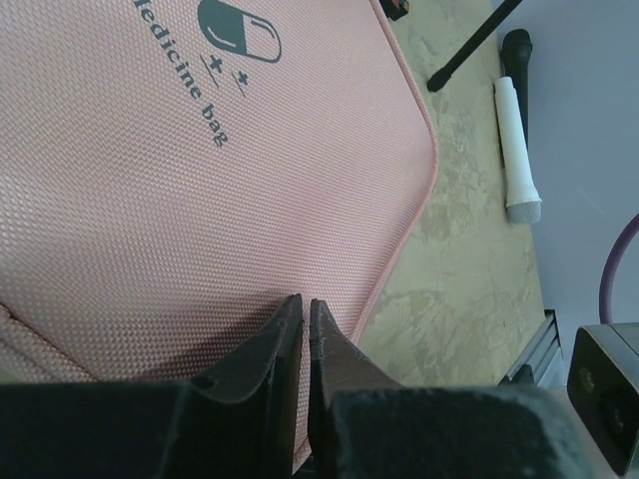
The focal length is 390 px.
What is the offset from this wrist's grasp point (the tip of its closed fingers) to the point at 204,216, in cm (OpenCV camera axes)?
(-2.9, -3.3, -2.8)

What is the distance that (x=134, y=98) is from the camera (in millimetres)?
109

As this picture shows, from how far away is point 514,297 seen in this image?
0.60m

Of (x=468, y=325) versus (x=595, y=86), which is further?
(x=595, y=86)

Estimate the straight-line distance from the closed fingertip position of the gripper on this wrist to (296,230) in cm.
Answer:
2.9

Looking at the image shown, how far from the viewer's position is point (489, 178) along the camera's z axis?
0.57m

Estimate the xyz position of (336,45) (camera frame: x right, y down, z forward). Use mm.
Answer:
(5, -95, 187)

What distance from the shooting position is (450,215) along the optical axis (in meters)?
0.46

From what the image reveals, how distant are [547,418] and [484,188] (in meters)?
0.57

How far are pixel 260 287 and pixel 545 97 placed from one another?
0.72 metres

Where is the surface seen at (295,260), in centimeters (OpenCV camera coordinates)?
(-1.1, 0.7, 14.5)

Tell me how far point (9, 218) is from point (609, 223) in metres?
0.78

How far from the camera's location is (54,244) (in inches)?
3.55

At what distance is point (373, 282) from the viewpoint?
0.18 metres

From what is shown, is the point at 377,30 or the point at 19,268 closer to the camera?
the point at 19,268

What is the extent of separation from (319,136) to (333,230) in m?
0.04

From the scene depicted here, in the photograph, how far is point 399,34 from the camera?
0.42 m

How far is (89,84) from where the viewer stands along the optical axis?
102mm

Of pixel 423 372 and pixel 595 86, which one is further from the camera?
pixel 595 86

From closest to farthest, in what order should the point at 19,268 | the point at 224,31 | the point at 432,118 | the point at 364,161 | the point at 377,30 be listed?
the point at 19,268
the point at 224,31
the point at 364,161
the point at 377,30
the point at 432,118

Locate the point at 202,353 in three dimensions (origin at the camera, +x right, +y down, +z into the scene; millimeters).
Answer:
(-36, 33, 114)

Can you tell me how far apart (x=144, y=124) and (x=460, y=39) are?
0.56 meters

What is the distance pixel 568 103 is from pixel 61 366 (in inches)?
30.39

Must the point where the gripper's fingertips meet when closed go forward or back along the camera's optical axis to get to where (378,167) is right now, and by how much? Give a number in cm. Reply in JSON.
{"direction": "forward", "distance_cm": 4.5}

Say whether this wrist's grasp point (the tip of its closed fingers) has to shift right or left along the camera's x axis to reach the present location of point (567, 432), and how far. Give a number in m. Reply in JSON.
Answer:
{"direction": "right", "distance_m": 0.027}

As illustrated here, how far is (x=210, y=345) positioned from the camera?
116 millimetres

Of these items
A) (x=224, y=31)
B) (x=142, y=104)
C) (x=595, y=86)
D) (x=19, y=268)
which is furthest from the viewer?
(x=595, y=86)
